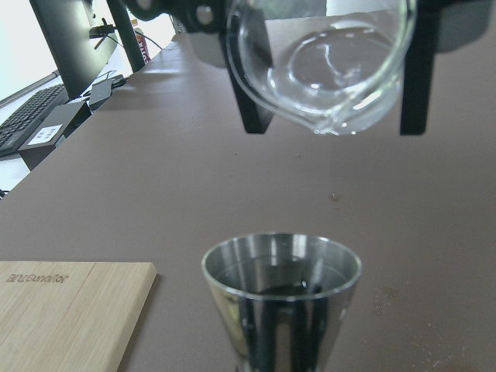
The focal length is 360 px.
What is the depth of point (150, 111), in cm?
71.5
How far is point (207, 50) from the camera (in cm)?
11.0
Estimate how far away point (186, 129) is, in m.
0.628
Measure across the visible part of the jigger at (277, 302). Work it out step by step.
Physical span ≈ 3.6 cm
Edges: (215, 302), (349, 302)
Apparent span = 349 - 215 = 134 px
